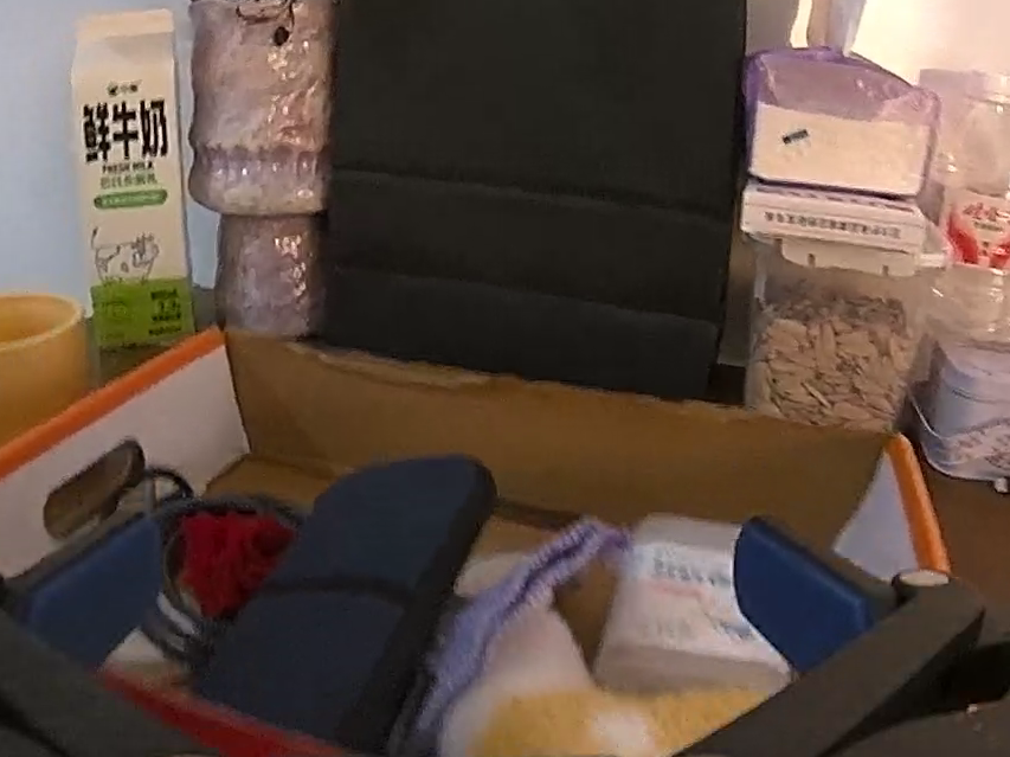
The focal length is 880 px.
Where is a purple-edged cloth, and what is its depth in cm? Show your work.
Location: (462, 648)
Opposite edges: (425, 699), (597, 522)
Size in the image = √((597 − 425)² + (699 − 522)²) = 247 px
Physical size ≈ 7.1 cm
Depth = focal length × physical size / size in the image = 880 × 7.1 / 247 = 25.3 cm
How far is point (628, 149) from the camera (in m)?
0.49
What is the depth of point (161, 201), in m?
0.58
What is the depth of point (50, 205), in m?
0.84
